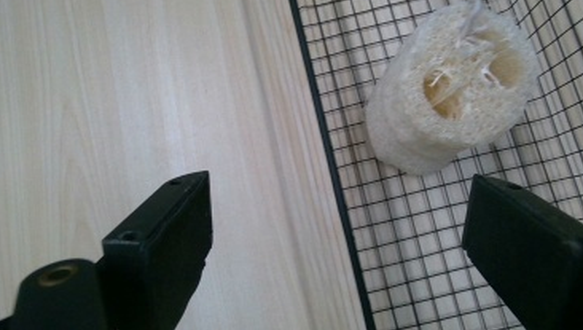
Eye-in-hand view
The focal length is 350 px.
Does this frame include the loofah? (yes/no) yes
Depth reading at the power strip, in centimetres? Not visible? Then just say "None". None
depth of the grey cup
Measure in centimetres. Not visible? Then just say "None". None
